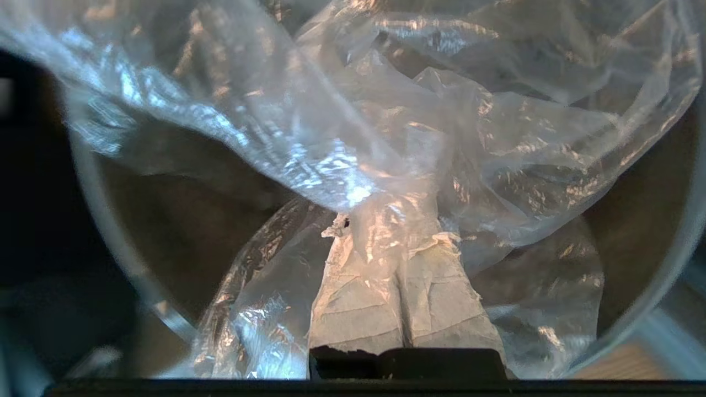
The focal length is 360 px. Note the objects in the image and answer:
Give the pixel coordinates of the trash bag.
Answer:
(385,121)

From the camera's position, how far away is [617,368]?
477 millimetres
